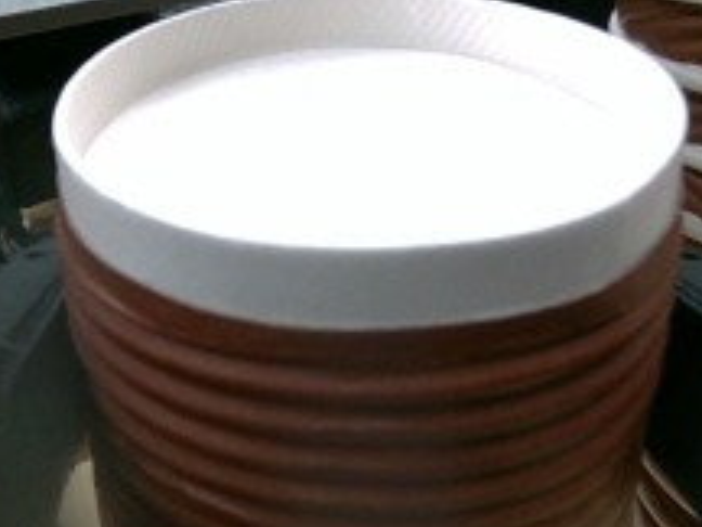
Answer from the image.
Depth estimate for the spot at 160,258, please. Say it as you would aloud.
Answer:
Six centimetres
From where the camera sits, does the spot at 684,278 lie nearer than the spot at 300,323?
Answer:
Nope
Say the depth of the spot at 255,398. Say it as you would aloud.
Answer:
Six centimetres
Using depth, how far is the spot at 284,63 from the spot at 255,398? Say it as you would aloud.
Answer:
Five centimetres
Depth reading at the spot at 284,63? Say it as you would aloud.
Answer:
Nine centimetres
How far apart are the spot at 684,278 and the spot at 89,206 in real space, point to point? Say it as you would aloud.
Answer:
Seven centimetres
